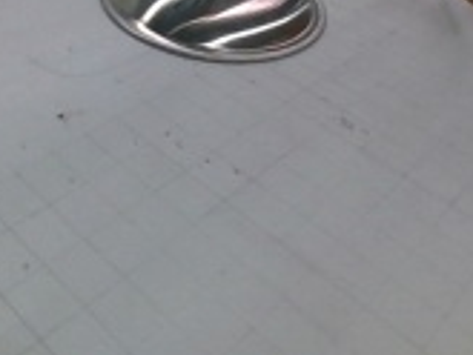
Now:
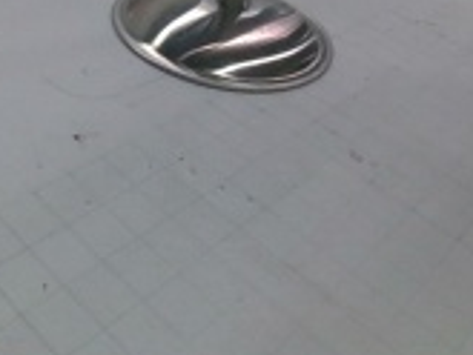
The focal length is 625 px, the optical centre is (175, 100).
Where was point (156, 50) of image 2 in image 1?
[145, 25]
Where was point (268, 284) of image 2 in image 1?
[252, 257]
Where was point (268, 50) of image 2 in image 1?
[259, 20]
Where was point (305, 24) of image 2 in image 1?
out of view
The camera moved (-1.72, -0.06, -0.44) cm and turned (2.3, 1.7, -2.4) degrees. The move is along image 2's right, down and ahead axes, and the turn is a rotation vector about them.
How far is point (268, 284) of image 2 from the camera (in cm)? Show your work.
Match in image 1: (252, 257)
Lens distortion: small
Corrected for the turn = (252, 257) rotated by (-2.3, -1.7, 2.4) degrees = (227, 286)
Disparity in x = 227 - 268 = -41 px
Pixels from centre = 227 - 175 = 52 px
Depth = (focal length × move right - pixels from centre × move ahead) / disparity = (625 × (-1.72) - 52 × (-0.44)) / (-41) = (-1075 - (-22.88)) / (-41) = -1052.12 / (-41) = 25.7 cm
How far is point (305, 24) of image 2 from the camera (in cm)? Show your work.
Match in image 1: out of view, so can't triangulate
Depth by eye ≈ 43.7 cm
